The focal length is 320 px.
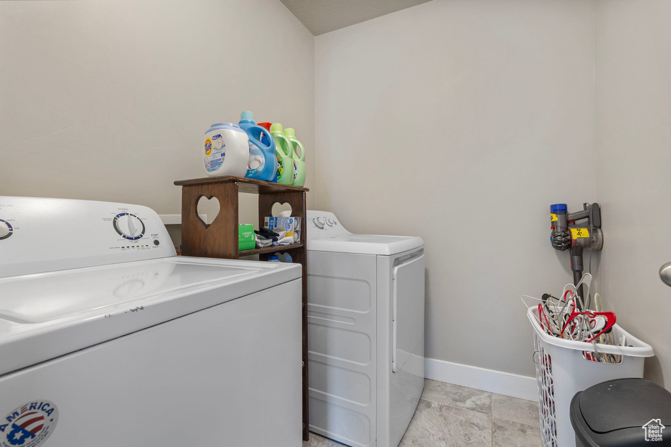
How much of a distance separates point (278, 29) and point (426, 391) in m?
2.45

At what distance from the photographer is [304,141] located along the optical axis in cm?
230

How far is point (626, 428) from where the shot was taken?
1.89ft

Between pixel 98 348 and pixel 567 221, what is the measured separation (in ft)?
6.44

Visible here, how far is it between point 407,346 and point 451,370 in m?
0.68

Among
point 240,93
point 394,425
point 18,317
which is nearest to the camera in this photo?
point 18,317

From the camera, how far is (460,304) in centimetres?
198

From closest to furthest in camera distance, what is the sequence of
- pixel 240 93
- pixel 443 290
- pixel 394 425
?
pixel 394 425, pixel 240 93, pixel 443 290

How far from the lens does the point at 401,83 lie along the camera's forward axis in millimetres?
2143

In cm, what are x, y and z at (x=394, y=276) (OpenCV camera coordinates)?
(25, 23, 136)

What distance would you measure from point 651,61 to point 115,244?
5.80 ft

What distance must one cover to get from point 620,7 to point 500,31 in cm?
64

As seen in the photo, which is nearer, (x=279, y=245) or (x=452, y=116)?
(x=279, y=245)

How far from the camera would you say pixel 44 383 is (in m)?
0.39

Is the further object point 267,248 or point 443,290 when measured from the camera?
point 443,290

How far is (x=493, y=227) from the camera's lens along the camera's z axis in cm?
190

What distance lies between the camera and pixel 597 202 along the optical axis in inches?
64.1

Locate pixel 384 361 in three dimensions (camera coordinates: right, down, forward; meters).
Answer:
(0.21, 0.59, 1.34)

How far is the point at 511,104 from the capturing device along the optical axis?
1.85 metres

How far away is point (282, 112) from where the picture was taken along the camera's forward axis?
2.07 m

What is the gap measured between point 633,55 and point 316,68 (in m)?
1.90

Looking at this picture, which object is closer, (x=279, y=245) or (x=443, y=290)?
(x=279, y=245)

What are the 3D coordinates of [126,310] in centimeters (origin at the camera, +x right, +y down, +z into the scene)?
(-31, 13, 48)
